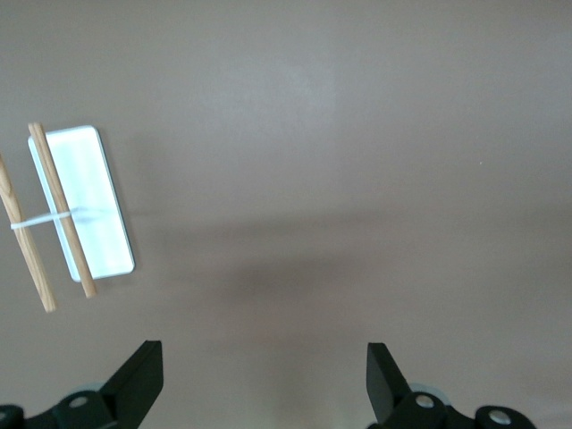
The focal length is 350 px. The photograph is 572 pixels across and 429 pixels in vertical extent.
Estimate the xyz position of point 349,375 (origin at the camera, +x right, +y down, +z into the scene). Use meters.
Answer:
(0.111, 0.291, 0.638)

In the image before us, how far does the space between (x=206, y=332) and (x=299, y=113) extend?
16.02 inches

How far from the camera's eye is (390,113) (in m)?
0.532

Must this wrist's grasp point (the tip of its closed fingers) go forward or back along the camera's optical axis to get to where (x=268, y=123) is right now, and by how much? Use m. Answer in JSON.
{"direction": "forward", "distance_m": 0.367}

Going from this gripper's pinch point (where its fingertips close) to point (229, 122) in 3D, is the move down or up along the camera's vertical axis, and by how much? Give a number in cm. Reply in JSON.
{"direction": "up", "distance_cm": 20.8}

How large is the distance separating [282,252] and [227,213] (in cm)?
11.2

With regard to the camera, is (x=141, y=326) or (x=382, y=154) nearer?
(x=382, y=154)

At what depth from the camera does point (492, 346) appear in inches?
24.93

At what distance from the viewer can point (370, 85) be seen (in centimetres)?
52.2

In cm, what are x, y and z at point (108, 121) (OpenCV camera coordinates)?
(-27.3, -14.6, 52.2)

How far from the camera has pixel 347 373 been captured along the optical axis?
25.06 inches

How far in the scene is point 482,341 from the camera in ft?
2.067

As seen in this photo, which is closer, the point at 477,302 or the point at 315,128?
the point at 315,128

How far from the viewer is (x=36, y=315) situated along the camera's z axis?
0.591 meters

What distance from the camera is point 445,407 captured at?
10.3cm

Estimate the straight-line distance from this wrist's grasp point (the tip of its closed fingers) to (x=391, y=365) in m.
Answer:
0.061

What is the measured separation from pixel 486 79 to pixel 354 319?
441 mm

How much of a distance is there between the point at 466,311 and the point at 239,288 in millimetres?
405

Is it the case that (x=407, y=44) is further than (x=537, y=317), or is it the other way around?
(x=537, y=317)

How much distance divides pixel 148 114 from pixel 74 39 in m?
0.143

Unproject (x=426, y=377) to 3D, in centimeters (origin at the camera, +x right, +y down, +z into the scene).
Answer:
(25.7, 29.7, 64.1)

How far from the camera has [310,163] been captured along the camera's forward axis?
0.547 meters

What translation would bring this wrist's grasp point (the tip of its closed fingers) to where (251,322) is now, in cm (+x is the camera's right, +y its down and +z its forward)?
(-5.5, 12.1, 44.5)

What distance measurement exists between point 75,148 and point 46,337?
0.339m

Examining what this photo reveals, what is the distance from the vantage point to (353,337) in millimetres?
620
